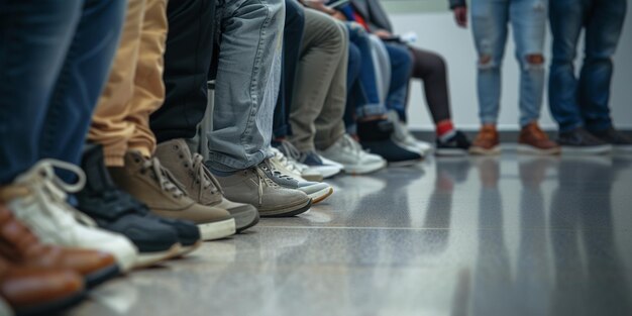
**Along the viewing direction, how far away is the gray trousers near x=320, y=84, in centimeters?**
~378.6 cm

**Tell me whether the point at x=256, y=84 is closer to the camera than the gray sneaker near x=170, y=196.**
no

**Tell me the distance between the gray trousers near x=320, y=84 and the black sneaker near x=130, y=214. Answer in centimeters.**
~177.5 cm

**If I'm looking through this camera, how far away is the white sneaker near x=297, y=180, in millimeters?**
~2915 mm

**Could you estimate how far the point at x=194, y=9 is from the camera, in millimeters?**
~2440 mm

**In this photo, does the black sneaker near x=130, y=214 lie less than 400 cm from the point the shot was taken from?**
yes

